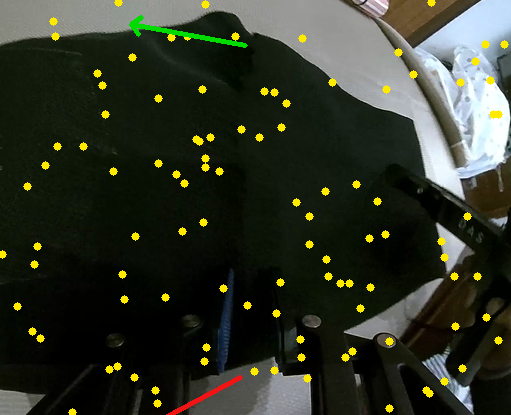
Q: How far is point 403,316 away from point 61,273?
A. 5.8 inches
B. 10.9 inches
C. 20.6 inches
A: B.
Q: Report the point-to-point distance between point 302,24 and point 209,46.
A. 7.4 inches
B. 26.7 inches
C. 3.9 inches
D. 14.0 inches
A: A.
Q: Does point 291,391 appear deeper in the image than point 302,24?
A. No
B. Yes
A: A.
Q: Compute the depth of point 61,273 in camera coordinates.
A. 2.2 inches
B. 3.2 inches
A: B.
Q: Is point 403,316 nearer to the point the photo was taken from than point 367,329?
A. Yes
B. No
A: B.
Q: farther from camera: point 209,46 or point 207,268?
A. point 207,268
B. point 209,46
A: B.
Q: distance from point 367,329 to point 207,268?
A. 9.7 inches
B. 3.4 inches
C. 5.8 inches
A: C.
